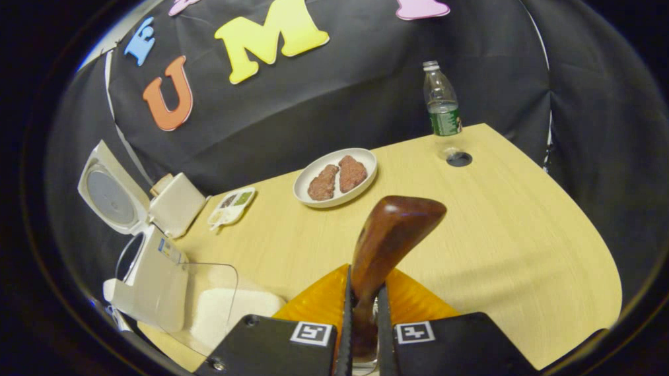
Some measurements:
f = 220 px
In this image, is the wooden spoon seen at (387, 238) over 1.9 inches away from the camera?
yep

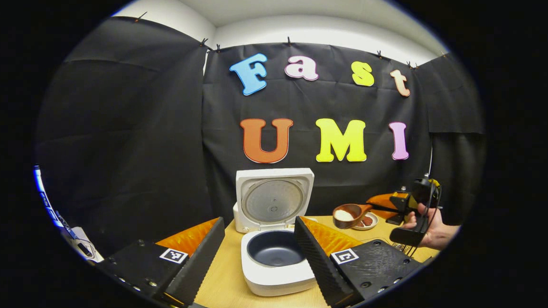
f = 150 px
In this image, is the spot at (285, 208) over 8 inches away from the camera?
yep

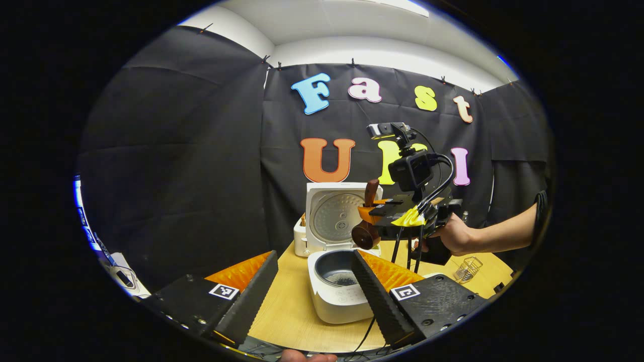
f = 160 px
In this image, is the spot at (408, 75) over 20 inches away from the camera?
yep

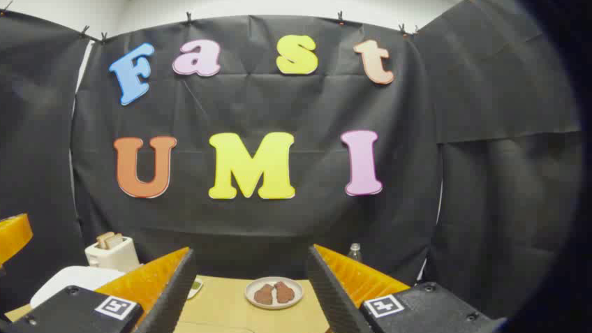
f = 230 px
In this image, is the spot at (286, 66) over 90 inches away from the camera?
nope

